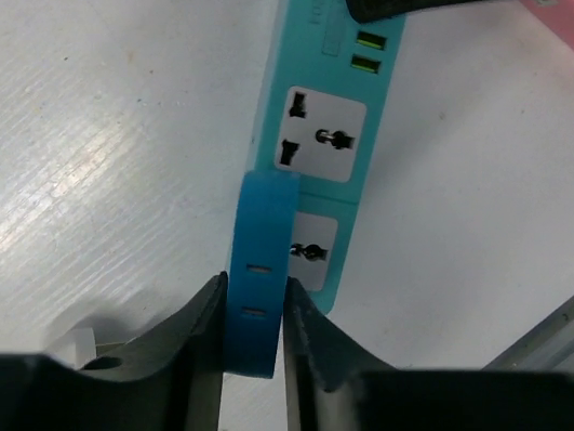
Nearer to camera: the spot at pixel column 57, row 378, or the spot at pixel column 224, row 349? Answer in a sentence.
Comparing the spot at pixel column 57, row 378 and the spot at pixel column 224, row 349, the smaller distance from the camera belongs to the spot at pixel column 57, row 378.

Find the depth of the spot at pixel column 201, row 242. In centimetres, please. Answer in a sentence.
Relative to the camera, the spot at pixel column 201, row 242 sits at a depth of 20.6 centimeters.

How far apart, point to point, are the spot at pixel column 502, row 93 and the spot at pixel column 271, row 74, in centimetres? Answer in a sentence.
The actual distance between the spot at pixel column 502, row 93 and the spot at pixel column 271, row 74 is close to 12.6 centimeters.

